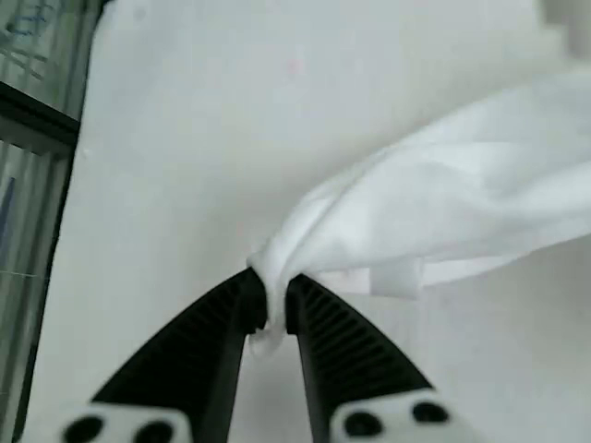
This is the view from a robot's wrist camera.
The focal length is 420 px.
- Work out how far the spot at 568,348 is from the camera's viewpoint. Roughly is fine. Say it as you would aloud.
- Ten inches
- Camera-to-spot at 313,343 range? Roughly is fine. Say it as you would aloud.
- Four inches
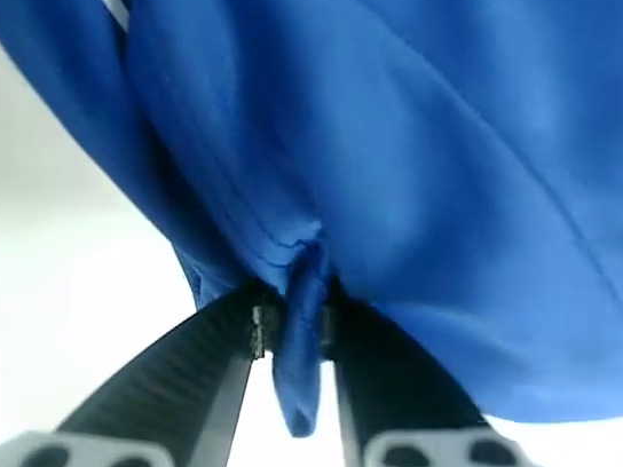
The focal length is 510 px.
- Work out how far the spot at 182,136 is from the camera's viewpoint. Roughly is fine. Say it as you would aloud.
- Five inches
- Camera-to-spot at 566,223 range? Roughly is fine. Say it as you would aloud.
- Five inches
